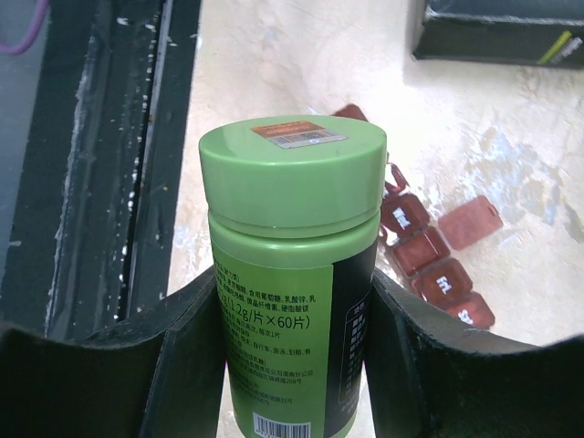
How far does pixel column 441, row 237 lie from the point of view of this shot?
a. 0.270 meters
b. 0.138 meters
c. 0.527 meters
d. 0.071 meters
a
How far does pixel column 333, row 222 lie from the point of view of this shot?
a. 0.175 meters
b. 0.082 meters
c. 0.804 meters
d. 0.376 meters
b
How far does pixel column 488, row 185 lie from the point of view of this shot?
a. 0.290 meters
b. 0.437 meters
a
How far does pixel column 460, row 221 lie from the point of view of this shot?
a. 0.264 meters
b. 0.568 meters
a
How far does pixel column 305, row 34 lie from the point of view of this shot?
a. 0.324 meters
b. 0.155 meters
a
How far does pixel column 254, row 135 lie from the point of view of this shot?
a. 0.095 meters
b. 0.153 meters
a
